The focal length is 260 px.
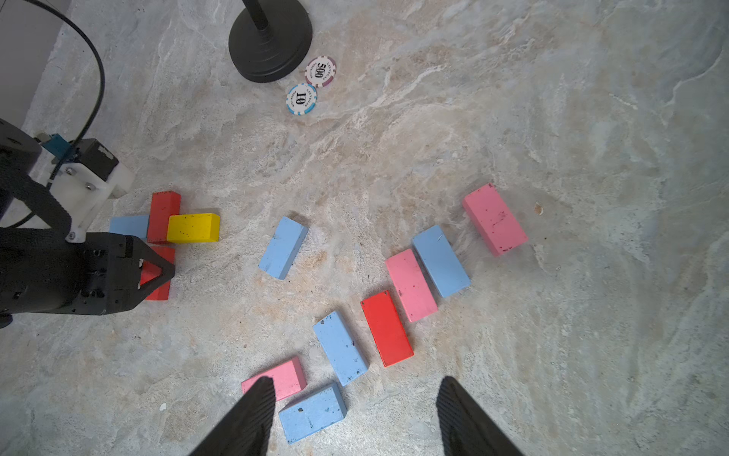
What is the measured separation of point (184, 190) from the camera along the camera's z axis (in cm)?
33.8

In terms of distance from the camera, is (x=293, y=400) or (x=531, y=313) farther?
(x=293, y=400)

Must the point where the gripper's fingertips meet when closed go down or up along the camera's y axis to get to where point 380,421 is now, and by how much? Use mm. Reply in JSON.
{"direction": "down", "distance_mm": 109}

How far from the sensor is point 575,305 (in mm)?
225

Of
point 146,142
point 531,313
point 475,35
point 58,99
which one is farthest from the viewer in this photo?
point 58,99

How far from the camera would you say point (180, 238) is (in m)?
0.308

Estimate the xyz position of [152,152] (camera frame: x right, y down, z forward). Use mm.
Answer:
(-285, -116, 362)

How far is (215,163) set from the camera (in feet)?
1.098

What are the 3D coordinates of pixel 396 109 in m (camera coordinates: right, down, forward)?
(0.049, -0.140, 0.293)

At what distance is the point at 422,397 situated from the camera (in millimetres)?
238

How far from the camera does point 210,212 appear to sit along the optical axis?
0.323m

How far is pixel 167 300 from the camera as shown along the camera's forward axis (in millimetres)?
314

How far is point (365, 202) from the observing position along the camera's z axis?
282 millimetres

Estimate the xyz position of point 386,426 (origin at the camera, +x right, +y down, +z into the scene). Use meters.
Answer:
(0.031, 0.163, 0.240)

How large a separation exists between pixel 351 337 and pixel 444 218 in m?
0.145

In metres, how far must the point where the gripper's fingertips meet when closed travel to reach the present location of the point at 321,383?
0.187

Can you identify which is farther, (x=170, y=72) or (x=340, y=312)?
(x=170, y=72)

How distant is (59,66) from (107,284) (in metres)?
0.487

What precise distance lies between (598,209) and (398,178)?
0.185m

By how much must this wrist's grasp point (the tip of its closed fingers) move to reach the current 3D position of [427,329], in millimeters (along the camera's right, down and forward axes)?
(70, 30, 152)

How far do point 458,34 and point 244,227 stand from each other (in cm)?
32.5

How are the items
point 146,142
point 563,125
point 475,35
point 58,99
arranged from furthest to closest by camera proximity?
point 58,99 > point 146,142 > point 475,35 > point 563,125

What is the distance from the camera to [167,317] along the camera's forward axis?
31.0cm

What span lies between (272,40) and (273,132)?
109mm

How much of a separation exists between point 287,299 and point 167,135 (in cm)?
28.6

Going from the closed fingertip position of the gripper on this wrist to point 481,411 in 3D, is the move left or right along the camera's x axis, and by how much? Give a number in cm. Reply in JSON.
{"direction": "right", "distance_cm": 3.6}

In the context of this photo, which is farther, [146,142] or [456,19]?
[146,142]
